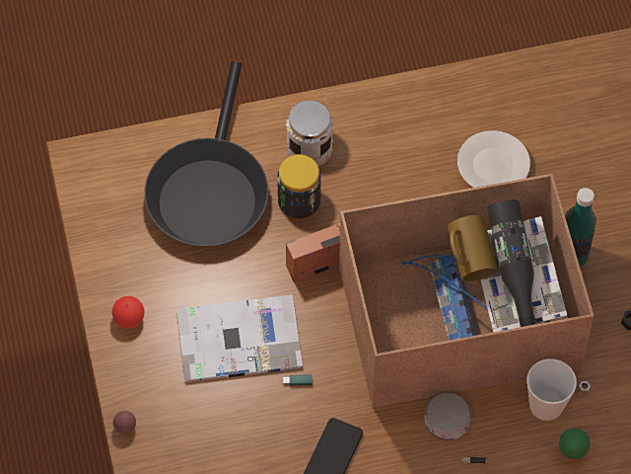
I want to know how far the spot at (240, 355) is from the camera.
About 4.29 m.
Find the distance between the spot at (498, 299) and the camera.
About 4.19 m.
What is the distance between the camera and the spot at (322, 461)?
About 4.19 m.
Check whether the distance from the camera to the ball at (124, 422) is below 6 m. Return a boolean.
True
